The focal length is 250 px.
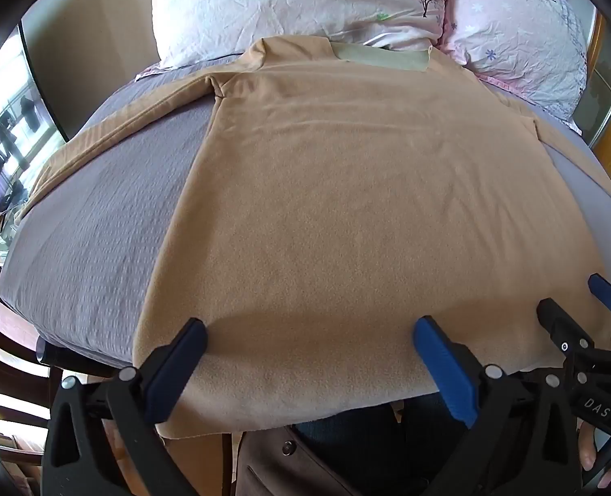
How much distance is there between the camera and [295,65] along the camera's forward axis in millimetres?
266

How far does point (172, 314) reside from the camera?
0.113 m

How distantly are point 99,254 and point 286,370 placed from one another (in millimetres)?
153

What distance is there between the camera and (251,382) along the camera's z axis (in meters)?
0.099

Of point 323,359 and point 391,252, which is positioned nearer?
point 323,359

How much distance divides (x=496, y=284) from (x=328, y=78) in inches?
10.29

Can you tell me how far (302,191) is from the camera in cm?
15.2

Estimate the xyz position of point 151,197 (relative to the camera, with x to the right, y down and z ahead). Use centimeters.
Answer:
(-11.4, -3.8, 15.8)

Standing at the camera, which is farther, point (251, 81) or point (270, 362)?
point (251, 81)

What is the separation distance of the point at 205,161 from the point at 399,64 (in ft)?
1.092

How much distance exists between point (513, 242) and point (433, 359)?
116 mm

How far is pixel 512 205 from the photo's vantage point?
147mm

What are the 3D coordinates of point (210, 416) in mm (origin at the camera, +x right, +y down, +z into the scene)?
(-47, 82, 95)

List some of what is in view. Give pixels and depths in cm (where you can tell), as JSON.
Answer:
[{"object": "tan long-sleeved shirt", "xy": [333, 199], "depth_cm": 14.9}, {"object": "lilac sheet", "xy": [94, 214]}]

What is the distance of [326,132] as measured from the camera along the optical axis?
0.184m

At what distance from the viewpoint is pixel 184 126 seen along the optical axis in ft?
0.674

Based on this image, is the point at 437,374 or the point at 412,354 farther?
the point at 412,354

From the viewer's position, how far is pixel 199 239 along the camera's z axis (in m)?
0.135
